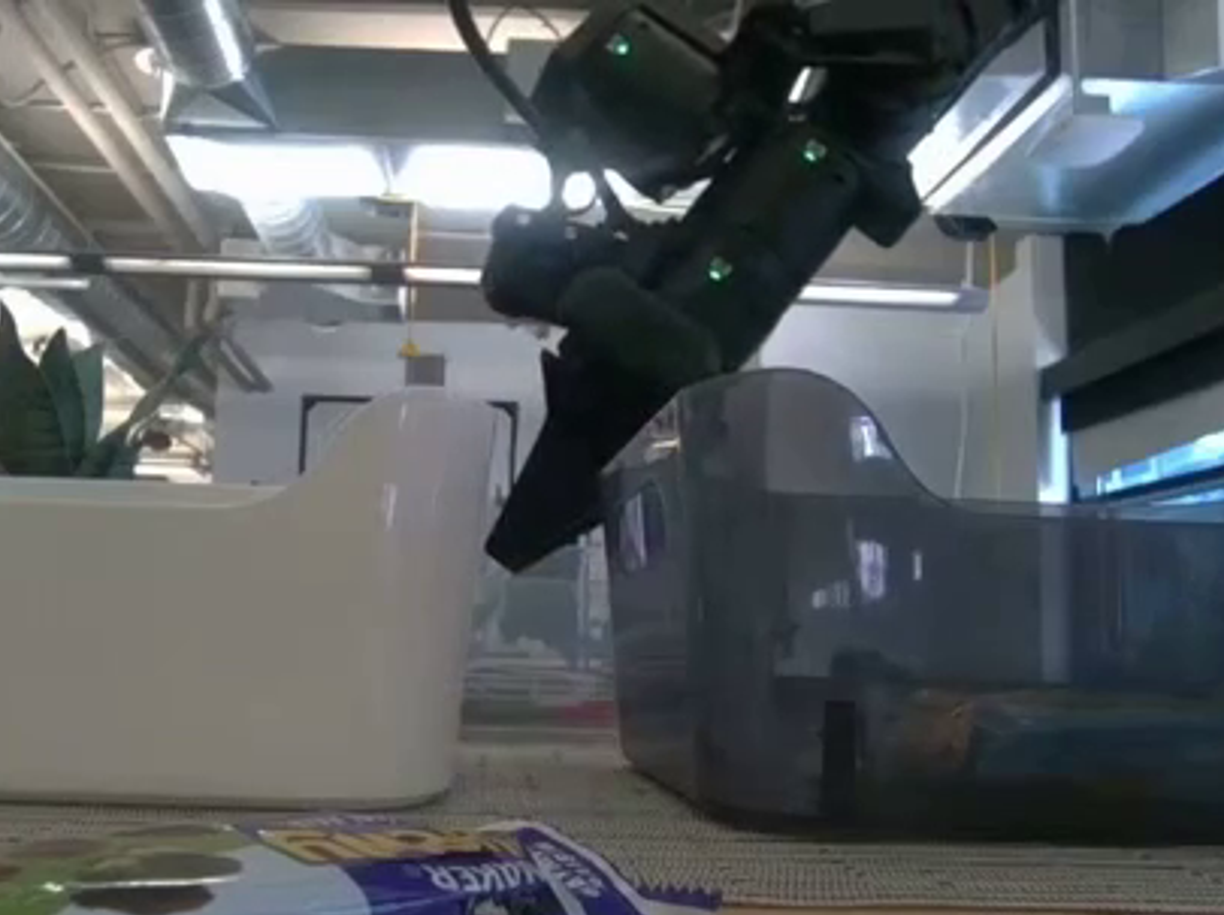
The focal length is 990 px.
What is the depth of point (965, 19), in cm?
37.4
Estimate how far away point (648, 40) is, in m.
0.386
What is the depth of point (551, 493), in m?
0.369
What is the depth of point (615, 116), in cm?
39.0
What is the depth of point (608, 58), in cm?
38.5
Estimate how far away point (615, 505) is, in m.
0.427
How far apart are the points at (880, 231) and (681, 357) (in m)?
0.155
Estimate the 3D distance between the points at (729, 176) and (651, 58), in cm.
5.5
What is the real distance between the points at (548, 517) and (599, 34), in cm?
19.1
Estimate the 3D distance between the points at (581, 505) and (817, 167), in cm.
15.8
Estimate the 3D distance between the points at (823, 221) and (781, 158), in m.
0.029
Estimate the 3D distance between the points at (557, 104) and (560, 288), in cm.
12.7
